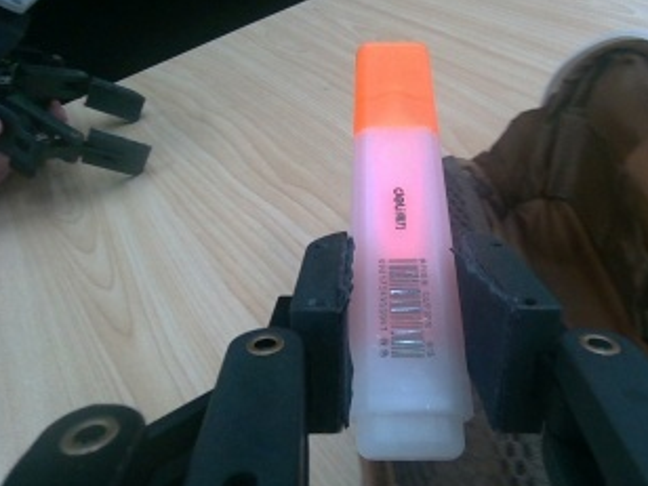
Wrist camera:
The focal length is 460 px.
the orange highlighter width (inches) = 0.8
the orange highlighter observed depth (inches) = 3.1
